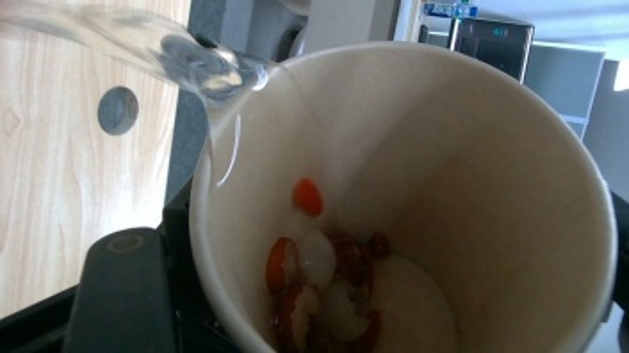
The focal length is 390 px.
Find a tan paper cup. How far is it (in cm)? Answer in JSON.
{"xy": [448, 164], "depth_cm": 11.4}
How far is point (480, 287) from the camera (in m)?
0.11
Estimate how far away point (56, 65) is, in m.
0.32
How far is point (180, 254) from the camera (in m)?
0.07
